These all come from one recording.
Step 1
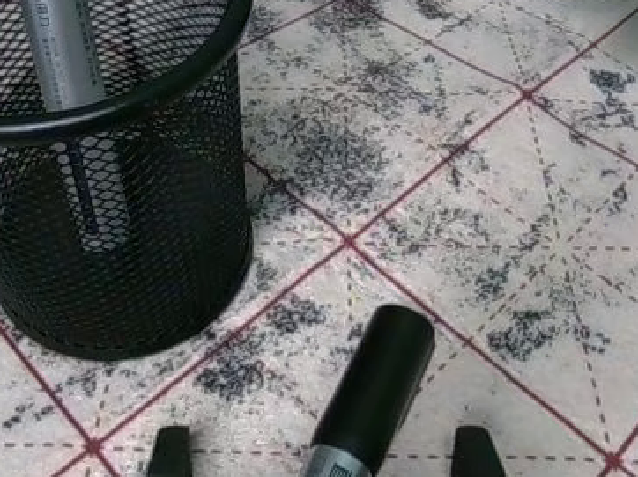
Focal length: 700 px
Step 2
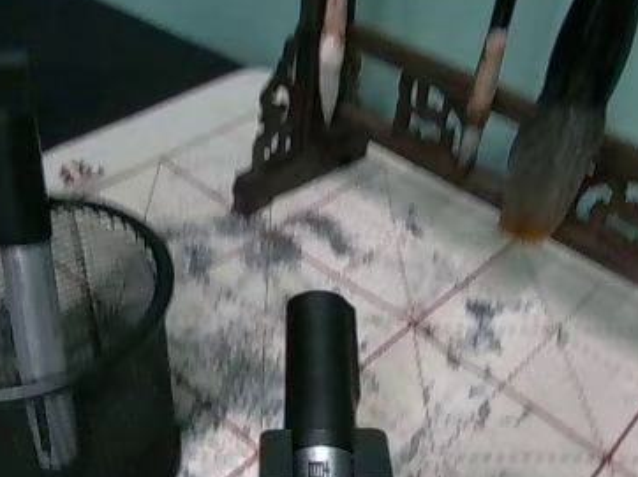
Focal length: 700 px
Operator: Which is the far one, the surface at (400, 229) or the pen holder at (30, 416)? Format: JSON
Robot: {"value": "surface at (400, 229)"}
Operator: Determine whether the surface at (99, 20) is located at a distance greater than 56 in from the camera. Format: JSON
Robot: {"value": false}
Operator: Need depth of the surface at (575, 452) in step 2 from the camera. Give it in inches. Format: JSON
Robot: {"value_in": 11.2}
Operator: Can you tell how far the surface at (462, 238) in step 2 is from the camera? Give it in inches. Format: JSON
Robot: {"value_in": 15.2}
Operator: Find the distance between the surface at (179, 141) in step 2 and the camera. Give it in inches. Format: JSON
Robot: {"value_in": 17.4}
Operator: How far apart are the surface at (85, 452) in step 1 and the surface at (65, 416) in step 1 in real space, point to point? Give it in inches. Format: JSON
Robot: {"value_in": 0.5}
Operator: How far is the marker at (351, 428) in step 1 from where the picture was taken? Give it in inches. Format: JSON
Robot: {"value_in": 6.9}
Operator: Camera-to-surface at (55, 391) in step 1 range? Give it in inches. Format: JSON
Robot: {"value_in": 7.6}
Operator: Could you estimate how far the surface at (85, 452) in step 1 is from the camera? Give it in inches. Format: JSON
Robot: {"value_in": 7.2}
